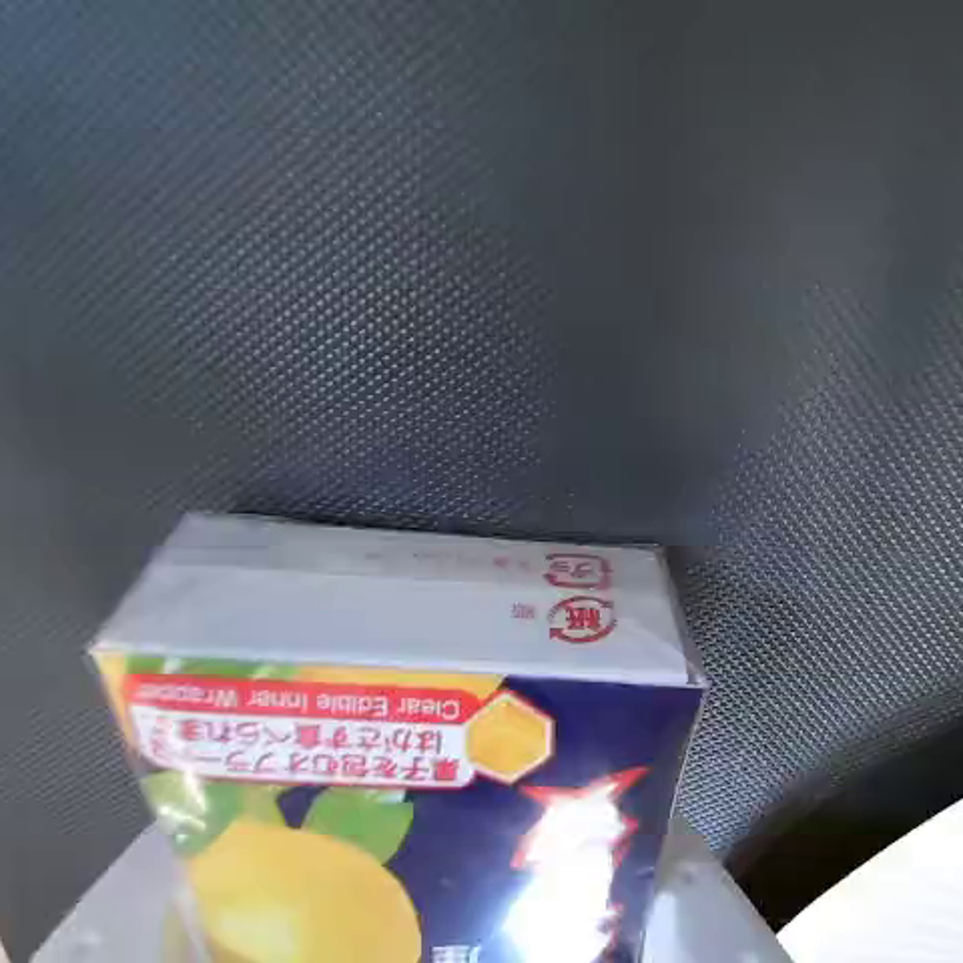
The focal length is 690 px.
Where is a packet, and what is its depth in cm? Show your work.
Pixel: (406, 741)
Edge pixels: (125, 739), (685, 739)
Size in the image = 685 - 125 = 560 px
Actual size ≈ 3.8 cm
Distance from the camera = focal length · actual size / size in the image = 690 · 3.8 / 560 = 4.7 cm
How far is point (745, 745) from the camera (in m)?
0.07
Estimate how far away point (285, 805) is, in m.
0.05
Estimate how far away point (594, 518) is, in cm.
6.1
